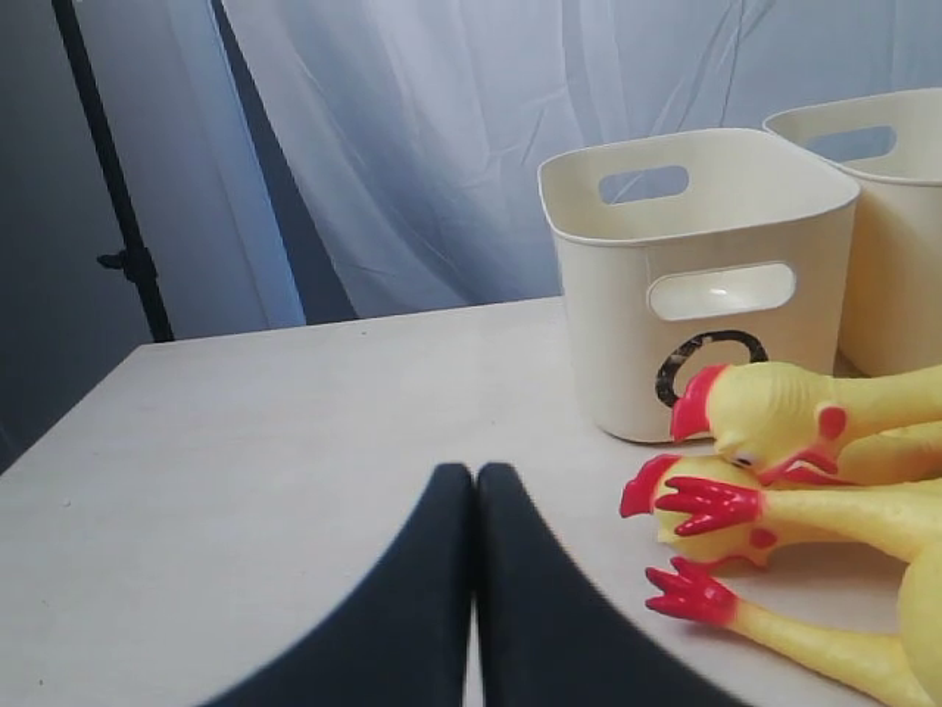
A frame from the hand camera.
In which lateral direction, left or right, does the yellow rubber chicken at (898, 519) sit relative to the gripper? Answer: Right.
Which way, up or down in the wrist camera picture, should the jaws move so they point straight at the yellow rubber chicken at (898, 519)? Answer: Down.
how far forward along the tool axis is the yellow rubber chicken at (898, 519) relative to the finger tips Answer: 148 millimetres.
